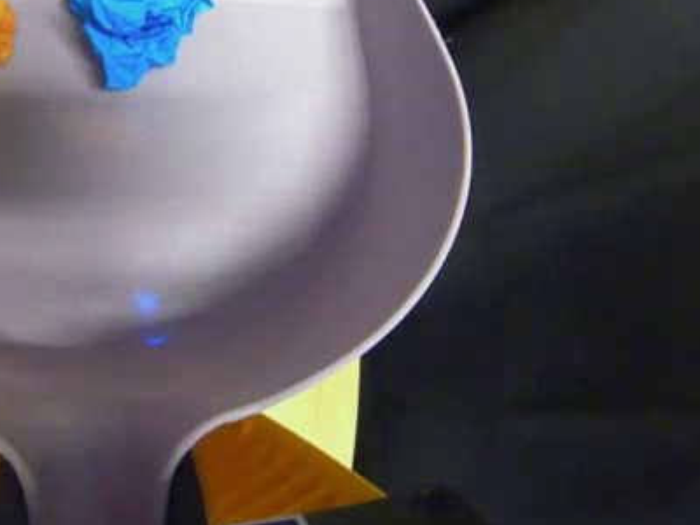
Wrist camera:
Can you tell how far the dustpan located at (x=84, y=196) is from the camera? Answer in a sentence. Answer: The camera is separated from the dustpan located at (x=84, y=196) by 0.150 m.
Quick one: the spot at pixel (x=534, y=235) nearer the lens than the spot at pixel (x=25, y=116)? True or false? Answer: False.
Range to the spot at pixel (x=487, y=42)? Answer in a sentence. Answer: The estimated depth of the spot at pixel (x=487, y=42) from the camera is 0.649 m.
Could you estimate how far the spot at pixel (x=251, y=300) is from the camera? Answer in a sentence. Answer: The range from the camera to the spot at pixel (x=251, y=300) is 0.165 m.
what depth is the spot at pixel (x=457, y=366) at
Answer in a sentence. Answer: In this image, the depth of the spot at pixel (x=457, y=366) is roughly 0.736 m.
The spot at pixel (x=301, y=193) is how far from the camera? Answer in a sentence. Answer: The spot at pixel (x=301, y=193) appears at a camera distance of 0.174 m.
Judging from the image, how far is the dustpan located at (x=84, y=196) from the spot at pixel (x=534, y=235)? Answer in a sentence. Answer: The segment joining the dustpan located at (x=84, y=196) and the spot at pixel (x=534, y=235) has a length of 0.618 m.
